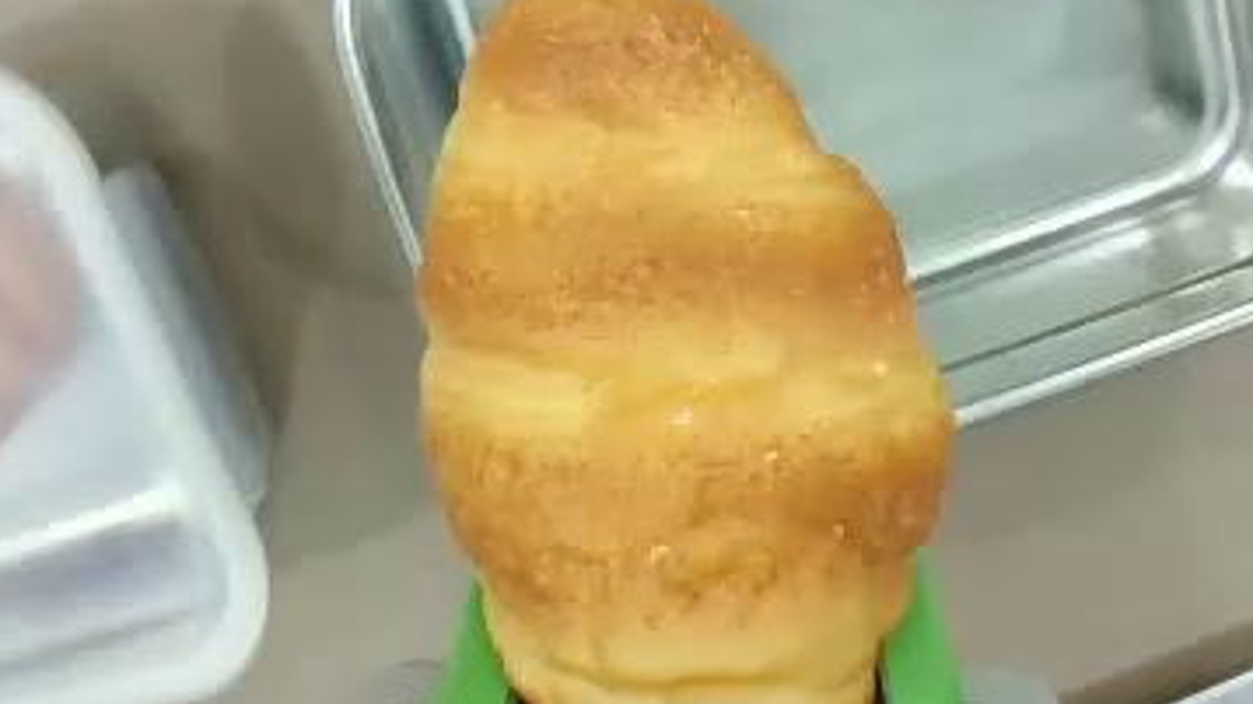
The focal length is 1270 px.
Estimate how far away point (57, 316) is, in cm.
25.6
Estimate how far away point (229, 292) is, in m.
0.271
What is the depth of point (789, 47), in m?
0.264
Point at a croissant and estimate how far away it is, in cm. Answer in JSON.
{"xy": [677, 387], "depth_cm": 10.6}
